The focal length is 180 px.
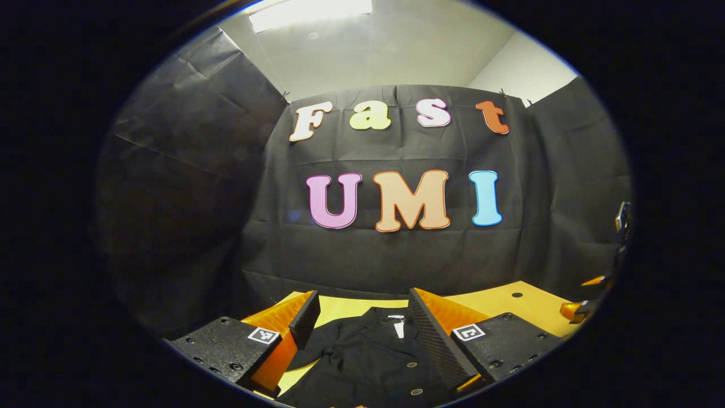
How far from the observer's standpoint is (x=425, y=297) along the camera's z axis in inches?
4.72

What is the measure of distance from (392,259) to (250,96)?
120.4 cm

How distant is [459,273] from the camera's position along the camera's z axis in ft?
2.243

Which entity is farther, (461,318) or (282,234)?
(282,234)

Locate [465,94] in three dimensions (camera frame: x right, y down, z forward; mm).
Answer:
(614, -745, 729)

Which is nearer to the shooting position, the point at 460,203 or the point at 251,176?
the point at 460,203

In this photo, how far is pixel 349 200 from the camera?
2.721 feet

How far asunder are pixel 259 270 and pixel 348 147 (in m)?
0.927

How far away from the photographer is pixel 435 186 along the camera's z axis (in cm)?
74.6

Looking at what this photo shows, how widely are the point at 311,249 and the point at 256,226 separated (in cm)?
36.8

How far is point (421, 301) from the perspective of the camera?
0.372 feet

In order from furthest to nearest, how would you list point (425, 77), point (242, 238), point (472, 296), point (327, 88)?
1. point (425, 77)
2. point (327, 88)
3. point (242, 238)
4. point (472, 296)

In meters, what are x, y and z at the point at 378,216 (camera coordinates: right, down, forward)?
(0.071, 0.051, 0.792)

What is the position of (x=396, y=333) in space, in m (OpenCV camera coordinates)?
(0.098, 0.417, 0.387)

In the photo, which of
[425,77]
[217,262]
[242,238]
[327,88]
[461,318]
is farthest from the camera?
[425,77]

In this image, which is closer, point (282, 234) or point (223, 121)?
point (223, 121)

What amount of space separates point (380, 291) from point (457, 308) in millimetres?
774

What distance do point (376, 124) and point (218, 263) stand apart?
115.0 centimetres

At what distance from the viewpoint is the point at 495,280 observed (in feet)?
1.994

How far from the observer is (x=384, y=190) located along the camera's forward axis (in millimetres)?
793

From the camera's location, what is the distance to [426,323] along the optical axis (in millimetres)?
87

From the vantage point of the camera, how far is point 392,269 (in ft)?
2.503

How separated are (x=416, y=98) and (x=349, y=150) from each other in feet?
1.725
